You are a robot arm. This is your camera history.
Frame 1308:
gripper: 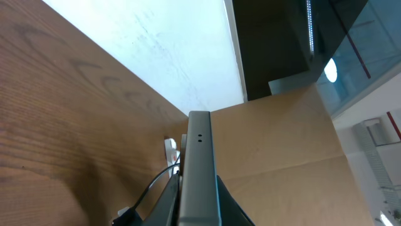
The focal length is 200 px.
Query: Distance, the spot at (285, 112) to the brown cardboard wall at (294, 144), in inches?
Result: 7.1 inches
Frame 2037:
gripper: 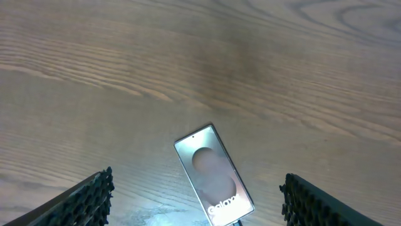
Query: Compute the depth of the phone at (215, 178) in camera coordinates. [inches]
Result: 13.9 inches
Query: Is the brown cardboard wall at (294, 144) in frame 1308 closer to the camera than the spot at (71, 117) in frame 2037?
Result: no
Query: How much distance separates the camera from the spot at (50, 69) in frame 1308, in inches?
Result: 15.3 inches
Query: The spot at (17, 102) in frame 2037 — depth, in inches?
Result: 15.1 inches
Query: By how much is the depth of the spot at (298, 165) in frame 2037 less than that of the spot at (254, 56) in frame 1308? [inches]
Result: 19.4 inches
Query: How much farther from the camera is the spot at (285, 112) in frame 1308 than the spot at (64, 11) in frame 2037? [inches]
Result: 28.0 inches
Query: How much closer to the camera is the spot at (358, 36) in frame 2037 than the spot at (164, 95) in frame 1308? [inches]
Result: 21.1 inches
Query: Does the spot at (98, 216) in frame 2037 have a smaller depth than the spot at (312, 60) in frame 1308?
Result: yes
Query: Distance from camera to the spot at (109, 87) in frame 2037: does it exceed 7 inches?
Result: yes
